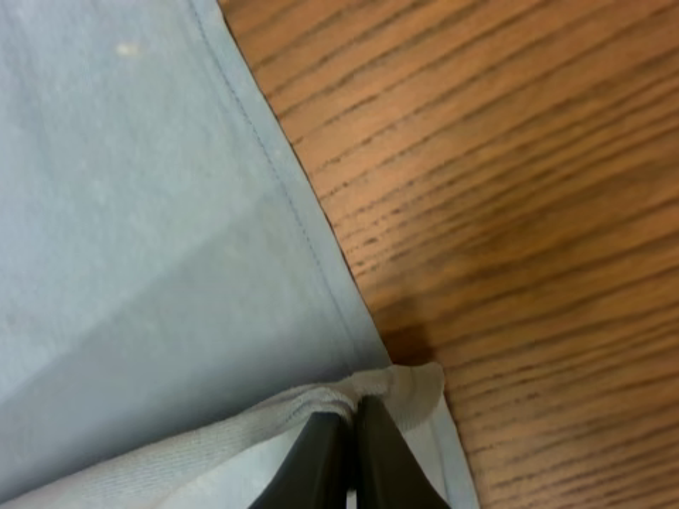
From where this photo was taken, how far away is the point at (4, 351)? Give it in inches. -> The depth is 7.4in.
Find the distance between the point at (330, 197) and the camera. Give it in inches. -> Somewhere near 6.2in.
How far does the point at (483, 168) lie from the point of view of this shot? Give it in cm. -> 14.7cm or so.
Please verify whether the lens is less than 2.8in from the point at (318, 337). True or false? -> false
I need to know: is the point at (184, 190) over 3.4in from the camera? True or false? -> true
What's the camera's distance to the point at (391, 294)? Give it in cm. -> I'd say 15.7cm.
